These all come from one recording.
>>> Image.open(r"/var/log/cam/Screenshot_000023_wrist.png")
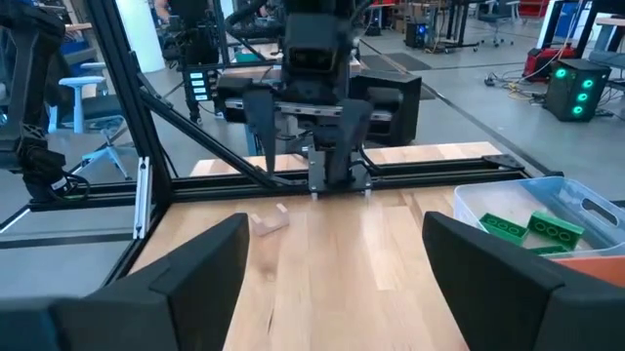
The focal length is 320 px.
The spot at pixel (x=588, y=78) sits 2.72 m from the camera.
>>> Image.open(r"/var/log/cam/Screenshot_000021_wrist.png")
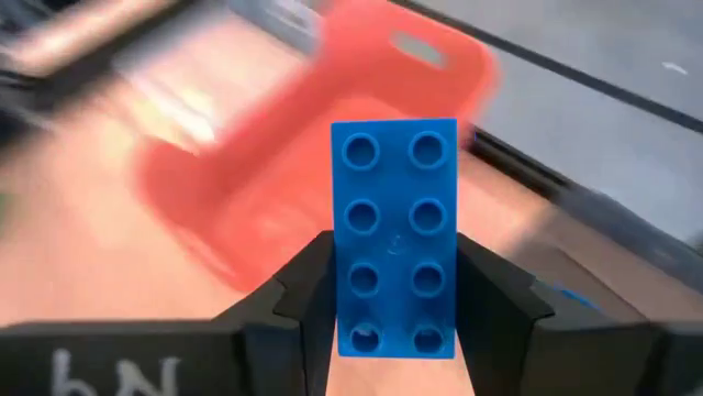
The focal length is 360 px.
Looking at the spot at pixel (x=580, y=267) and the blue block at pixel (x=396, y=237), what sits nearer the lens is the blue block at pixel (x=396, y=237).
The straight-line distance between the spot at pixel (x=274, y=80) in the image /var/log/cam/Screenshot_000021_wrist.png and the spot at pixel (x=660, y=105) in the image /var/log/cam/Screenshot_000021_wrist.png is 1.35 m.
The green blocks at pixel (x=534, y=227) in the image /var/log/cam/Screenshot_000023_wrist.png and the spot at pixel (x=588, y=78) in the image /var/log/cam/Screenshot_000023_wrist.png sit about 3.20 m from each other.
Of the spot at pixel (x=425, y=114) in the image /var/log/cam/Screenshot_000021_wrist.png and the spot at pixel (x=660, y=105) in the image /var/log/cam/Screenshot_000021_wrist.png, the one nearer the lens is the spot at pixel (x=425, y=114) in the image /var/log/cam/Screenshot_000021_wrist.png.
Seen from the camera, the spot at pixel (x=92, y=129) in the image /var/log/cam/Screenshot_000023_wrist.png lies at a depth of 2.20 m.
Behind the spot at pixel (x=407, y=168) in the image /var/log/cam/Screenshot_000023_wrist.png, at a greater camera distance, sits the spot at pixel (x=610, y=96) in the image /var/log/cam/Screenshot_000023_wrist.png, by 2.41 m.
